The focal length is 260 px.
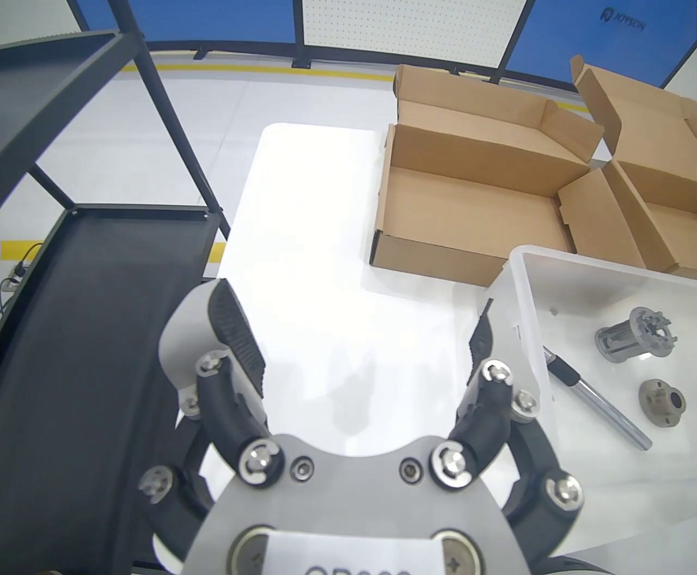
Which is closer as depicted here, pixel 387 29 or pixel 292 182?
pixel 292 182

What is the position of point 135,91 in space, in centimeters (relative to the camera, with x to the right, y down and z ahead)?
(-146.3, -141.3, 171.5)

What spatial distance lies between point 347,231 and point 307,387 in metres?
0.210

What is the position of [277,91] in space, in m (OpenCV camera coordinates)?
(-0.433, -1.362, 1.726)

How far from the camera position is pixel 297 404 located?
263 mm

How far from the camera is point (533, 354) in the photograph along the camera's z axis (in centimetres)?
20.4

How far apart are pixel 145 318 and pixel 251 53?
2211 mm

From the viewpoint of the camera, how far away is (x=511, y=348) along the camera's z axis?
93 millimetres

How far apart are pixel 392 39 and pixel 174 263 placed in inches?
82.13

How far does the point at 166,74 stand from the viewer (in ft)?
5.887

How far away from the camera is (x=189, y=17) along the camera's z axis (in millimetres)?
1544

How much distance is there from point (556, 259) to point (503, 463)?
208 mm

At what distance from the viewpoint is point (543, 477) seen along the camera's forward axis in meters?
0.065

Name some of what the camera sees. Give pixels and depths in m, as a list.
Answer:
- bin (523,282): 0.235 m

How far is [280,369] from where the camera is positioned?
0.911ft

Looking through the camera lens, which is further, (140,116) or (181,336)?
(140,116)

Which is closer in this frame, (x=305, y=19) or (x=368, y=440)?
(x=368, y=440)

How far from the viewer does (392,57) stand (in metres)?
1.757
